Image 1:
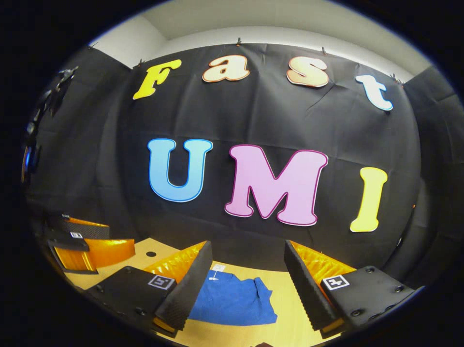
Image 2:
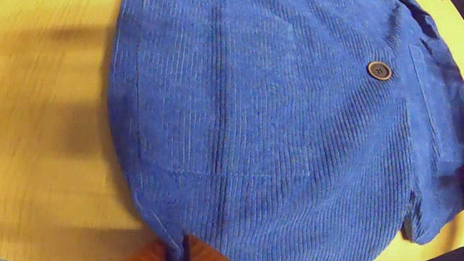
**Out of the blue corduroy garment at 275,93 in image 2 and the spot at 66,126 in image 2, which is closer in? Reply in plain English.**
From the camera's viewpoint, the closer of the blue corduroy garment at 275,93 in image 2 and the spot at 66,126 in image 2 is the spot at 66,126 in image 2.

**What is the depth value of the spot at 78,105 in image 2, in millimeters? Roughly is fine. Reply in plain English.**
Relative to the camera, the spot at 78,105 in image 2 sits at a depth of 143 millimetres.

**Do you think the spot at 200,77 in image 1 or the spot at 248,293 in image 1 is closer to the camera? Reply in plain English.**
Comparing how far the spot at 200,77 in image 1 and the spot at 248,293 in image 1 are from the camera, the nearer is the spot at 248,293 in image 1.

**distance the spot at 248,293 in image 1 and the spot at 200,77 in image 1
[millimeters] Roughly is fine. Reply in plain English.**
The spot at 200,77 in image 1 lies at a distance from the spot at 248,293 in image 1 of about 1083 millimetres.

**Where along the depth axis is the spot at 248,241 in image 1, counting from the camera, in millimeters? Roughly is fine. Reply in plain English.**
The z-distance from the camera to the spot at 248,241 in image 1 is 582 millimetres.

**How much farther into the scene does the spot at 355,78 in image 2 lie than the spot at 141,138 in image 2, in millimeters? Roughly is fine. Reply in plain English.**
The spot at 355,78 in image 2 is more remote from the camera than the spot at 141,138 in image 2 by 47 millimetres.

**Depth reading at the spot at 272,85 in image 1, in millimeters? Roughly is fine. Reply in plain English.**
The camera is separated from the spot at 272,85 in image 1 by 540 millimetres.

